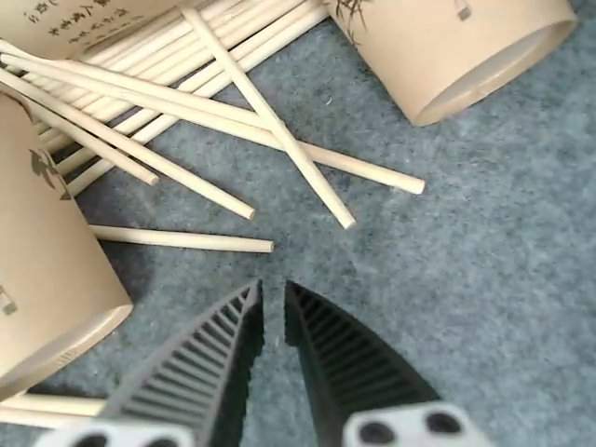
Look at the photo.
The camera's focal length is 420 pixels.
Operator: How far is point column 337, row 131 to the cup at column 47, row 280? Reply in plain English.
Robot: That's roughly 11 cm.
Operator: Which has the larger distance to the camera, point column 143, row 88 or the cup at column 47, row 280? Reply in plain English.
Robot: Point column 143, row 88 is the farther one.
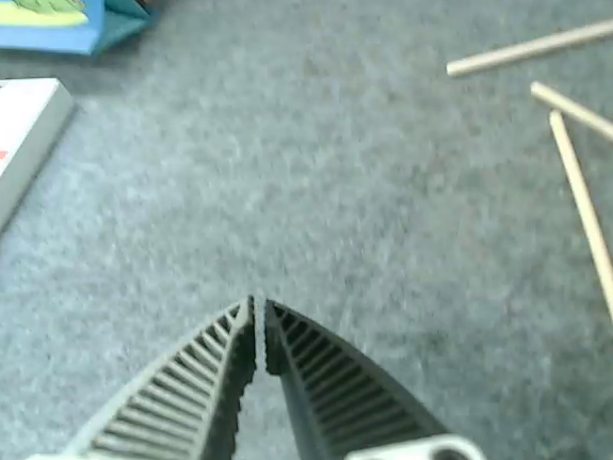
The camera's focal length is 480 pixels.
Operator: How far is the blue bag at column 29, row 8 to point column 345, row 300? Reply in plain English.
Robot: That's roughly 33 cm.
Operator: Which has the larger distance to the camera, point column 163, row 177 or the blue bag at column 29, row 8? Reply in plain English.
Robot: The blue bag at column 29, row 8 is the farther one.
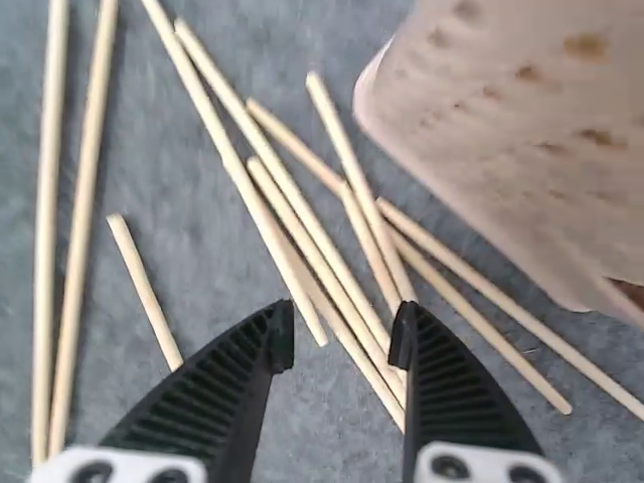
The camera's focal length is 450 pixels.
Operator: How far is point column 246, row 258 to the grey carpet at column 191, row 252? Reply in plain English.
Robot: That's roughly 2 cm.
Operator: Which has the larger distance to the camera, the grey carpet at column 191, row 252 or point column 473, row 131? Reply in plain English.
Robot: The grey carpet at column 191, row 252 is the farther one.
